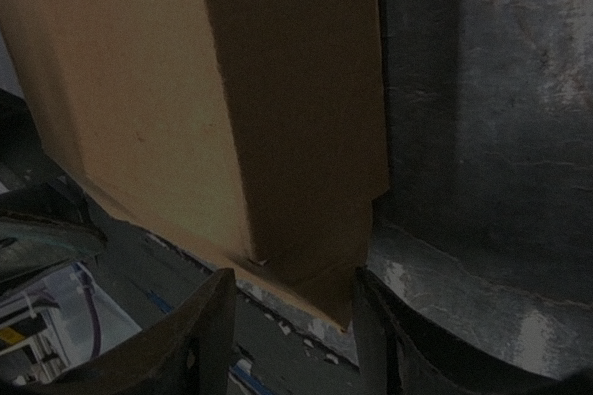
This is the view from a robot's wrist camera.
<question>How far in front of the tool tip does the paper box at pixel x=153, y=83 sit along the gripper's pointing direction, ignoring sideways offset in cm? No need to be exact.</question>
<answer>The paper box at pixel x=153, y=83: 2 centimeters.</answer>
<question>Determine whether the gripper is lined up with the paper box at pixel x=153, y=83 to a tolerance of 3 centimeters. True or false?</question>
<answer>False</answer>
